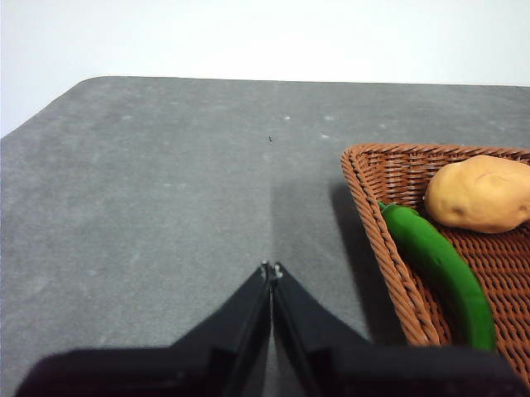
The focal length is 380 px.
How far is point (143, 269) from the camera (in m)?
0.30
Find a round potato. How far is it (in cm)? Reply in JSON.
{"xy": [480, 194], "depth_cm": 29.6}
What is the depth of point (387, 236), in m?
0.24
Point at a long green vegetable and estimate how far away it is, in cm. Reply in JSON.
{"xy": [435, 265], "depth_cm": 25.9}
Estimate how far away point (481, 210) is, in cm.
29.9
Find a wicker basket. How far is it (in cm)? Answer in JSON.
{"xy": [377, 224], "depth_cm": 25.5}
